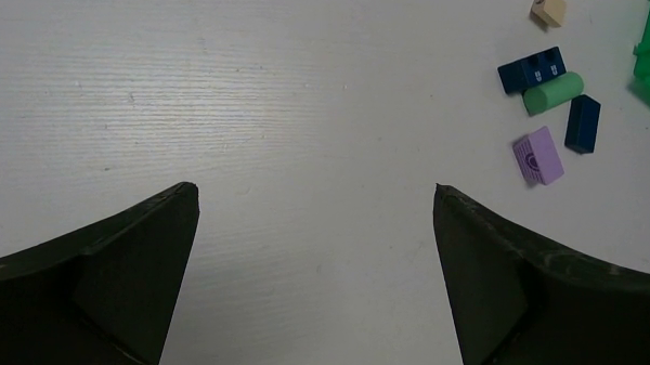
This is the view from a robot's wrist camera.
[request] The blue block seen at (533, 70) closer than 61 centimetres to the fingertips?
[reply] yes
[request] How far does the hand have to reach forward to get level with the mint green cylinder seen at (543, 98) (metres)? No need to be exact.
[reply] 0.23
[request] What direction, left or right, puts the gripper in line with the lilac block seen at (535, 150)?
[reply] right
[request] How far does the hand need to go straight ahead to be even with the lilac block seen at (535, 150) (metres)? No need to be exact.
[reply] 0.18
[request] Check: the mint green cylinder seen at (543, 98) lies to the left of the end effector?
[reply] no
